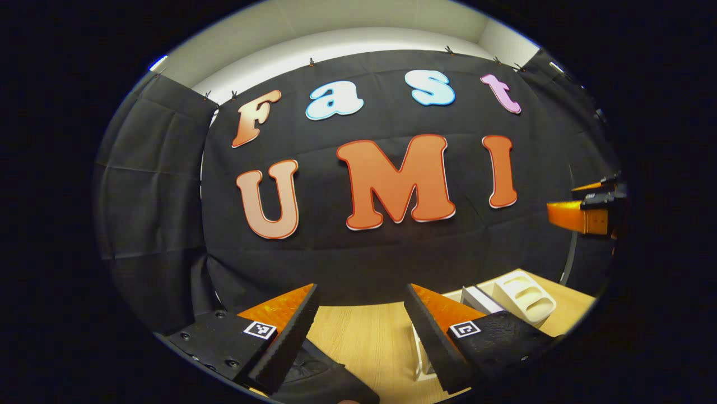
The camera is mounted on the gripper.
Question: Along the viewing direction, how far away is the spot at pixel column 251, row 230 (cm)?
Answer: 67 cm

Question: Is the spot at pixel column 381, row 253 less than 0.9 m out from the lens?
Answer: yes

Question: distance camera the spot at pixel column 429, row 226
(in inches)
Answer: 23 in

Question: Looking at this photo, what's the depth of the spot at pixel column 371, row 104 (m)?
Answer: 0.56 m

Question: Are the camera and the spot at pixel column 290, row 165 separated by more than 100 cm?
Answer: no

